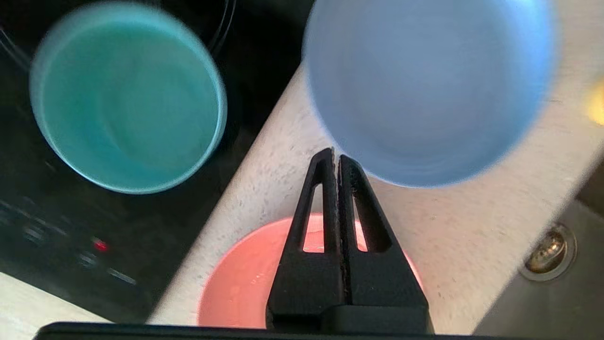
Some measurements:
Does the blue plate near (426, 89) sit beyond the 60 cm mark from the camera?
no

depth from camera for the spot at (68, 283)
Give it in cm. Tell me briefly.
From the viewpoint of this photo, the spot at (68, 283) is 26.1 cm away.

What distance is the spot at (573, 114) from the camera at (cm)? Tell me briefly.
Relative to the camera, the spot at (573, 114) sits at a depth of 29.5 cm.

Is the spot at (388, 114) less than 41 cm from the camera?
yes

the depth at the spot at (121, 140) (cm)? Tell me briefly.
The spot at (121, 140) lies at roughly 24.1 cm from the camera.

